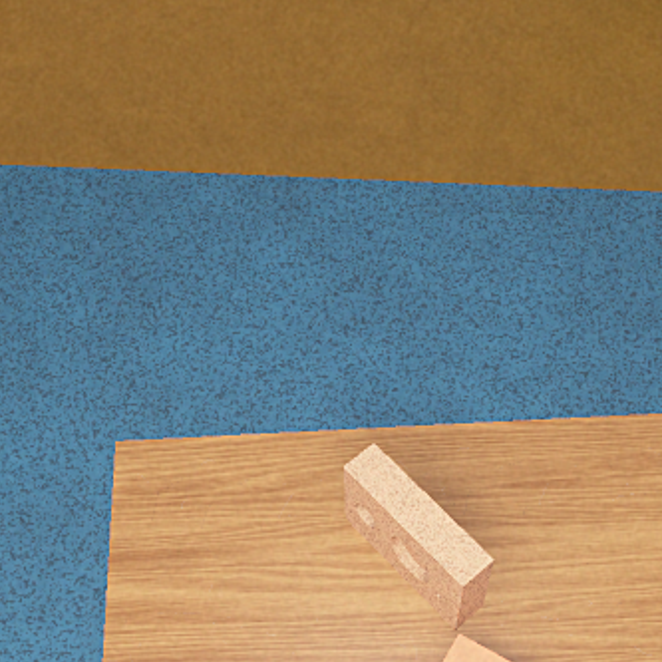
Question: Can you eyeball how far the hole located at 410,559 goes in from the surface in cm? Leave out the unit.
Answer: 0.8

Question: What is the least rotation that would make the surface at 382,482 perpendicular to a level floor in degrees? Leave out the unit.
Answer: 90

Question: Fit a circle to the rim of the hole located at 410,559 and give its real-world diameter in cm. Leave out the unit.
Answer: 3.7

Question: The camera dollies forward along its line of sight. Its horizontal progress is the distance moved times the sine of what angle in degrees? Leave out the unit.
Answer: 36

